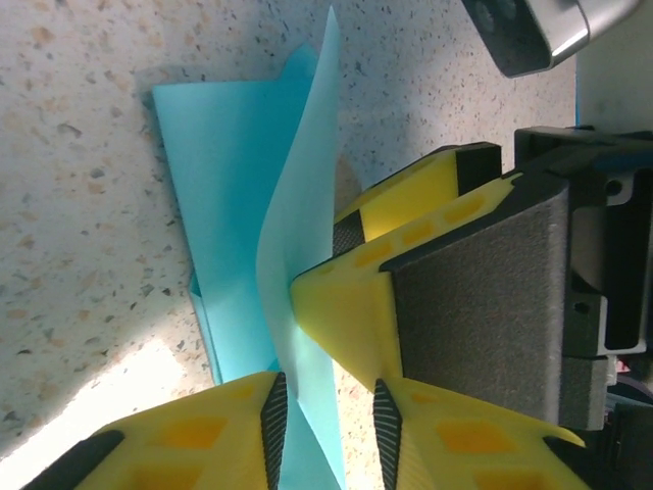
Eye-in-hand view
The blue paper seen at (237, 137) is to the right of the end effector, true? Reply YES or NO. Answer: NO.
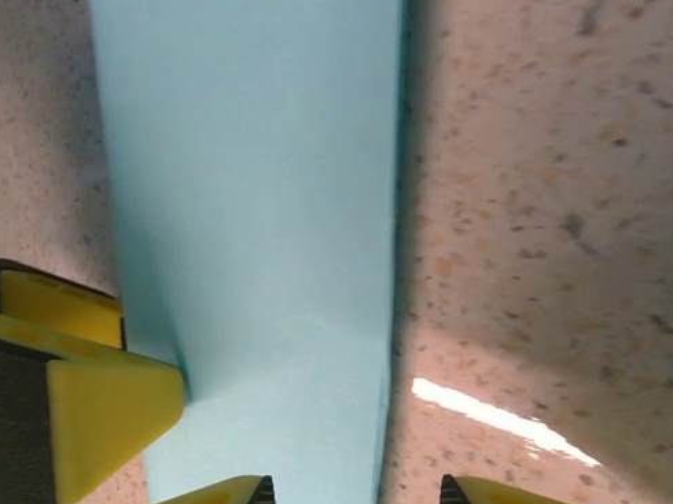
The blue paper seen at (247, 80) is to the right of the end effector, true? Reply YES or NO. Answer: NO.
